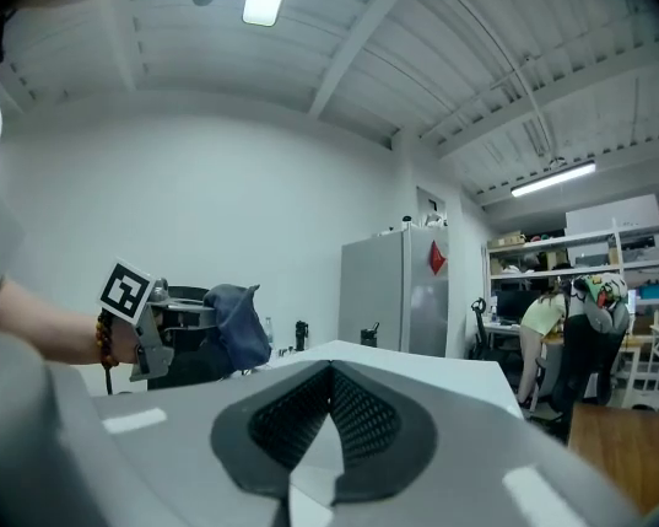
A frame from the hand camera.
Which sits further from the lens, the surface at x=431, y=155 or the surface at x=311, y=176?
surface at x=431, y=155
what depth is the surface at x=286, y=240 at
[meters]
1.25
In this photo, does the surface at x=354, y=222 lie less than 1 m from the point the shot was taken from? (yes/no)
no
